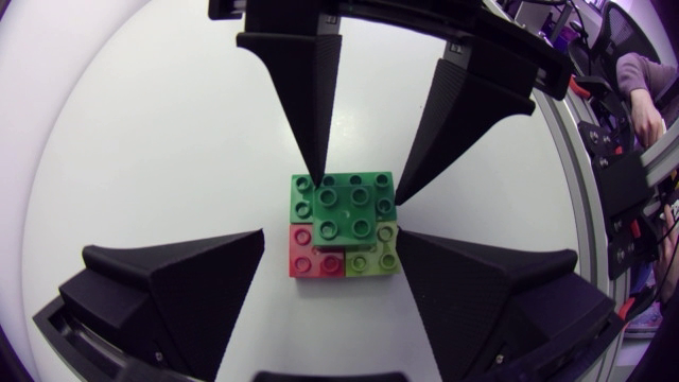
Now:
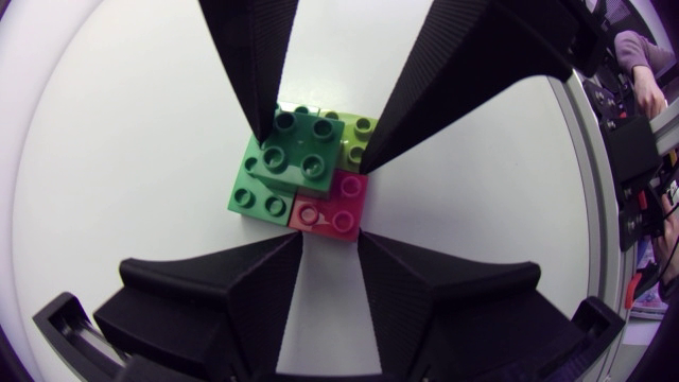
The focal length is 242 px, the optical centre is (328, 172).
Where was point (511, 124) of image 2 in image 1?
[507, 171]
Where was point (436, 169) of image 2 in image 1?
[436, 215]
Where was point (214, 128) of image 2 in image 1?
[247, 172]
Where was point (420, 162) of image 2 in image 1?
[423, 209]
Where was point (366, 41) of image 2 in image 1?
[381, 97]
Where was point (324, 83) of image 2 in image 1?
[343, 137]
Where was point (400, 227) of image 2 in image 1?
hidden
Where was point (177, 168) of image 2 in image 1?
[212, 203]
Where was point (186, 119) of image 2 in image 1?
[219, 160]
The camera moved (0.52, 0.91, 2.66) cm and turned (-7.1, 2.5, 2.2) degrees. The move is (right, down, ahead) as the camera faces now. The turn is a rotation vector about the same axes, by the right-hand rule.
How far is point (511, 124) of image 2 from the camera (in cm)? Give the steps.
Same point in image 1: (507, 171)
Lens distortion: too large to triangulate
Depth by eye ≈ 14.0 cm
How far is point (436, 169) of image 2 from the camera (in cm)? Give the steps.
Same point in image 1: (436, 215)
Lens distortion: too large to triangulate
Depth by eye ≈ 13.1 cm
